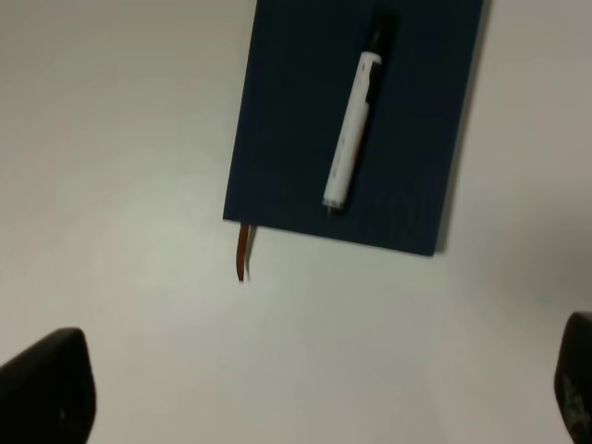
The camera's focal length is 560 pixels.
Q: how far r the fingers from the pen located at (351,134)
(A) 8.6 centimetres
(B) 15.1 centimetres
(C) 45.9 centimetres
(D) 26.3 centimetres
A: (D)
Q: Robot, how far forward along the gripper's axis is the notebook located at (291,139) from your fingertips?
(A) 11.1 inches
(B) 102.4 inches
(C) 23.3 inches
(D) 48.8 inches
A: (A)
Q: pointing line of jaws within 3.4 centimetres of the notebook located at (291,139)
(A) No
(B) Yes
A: (B)
